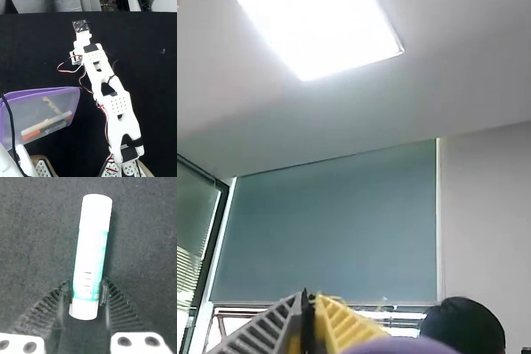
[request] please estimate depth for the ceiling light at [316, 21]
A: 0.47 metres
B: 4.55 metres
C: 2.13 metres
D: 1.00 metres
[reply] C: 2.13 metres
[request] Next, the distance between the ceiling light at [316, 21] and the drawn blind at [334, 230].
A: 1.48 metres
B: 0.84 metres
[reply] A: 1.48 metres
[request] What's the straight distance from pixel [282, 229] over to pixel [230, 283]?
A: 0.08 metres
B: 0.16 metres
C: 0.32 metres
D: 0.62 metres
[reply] D: 0.62 metres
